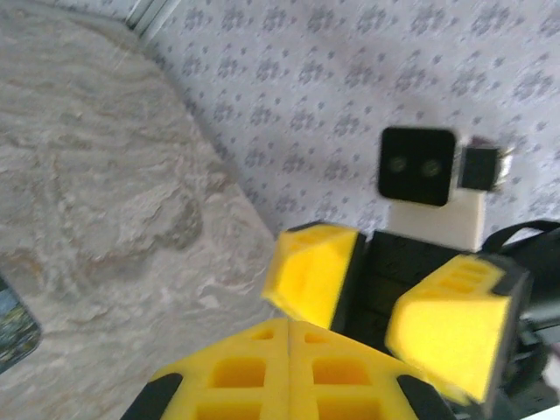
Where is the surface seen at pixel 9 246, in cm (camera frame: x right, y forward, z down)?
(-27.0, 33.3, 3.5)

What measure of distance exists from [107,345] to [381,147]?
0.338m

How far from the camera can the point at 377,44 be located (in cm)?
56.9

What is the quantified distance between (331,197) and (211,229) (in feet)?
0.819

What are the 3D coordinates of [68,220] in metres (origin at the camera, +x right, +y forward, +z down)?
(-0.247, 0.390, 0.011)

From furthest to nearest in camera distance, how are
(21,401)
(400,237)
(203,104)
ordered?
(203,104)
(21,401)
(400,237)

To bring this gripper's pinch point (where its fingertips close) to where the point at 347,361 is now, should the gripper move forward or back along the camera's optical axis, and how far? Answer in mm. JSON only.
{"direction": "back", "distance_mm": 23}

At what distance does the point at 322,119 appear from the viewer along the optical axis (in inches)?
25.27

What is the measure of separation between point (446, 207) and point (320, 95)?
0.498m

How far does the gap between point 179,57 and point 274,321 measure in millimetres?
754

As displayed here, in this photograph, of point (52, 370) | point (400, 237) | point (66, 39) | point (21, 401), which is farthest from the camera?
point (66, 39)

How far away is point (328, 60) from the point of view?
0.607 metres

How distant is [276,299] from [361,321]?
69 millimetres

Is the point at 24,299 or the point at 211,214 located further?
the point at 211,214

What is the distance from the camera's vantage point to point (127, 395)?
347 mm

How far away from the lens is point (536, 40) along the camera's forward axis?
0.490 meters

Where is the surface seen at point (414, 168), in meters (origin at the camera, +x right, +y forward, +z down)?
(0.070, 0.185, -0.023)

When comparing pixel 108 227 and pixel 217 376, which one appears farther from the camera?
pixel 108 227

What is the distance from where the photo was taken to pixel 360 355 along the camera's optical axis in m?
0.070

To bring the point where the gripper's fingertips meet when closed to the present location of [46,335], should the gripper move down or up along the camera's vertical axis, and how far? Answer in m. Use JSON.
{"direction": "down", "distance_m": 0.083}

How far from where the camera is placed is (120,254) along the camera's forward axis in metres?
0.418

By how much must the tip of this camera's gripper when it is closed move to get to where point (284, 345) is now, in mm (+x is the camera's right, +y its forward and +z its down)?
(-1, -19, -6)

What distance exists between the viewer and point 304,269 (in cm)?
14.3

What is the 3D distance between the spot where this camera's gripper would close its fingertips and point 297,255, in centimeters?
4.7

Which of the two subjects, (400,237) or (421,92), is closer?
(400,237)

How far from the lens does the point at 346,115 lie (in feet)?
2.042

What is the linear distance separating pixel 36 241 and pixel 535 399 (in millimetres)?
466
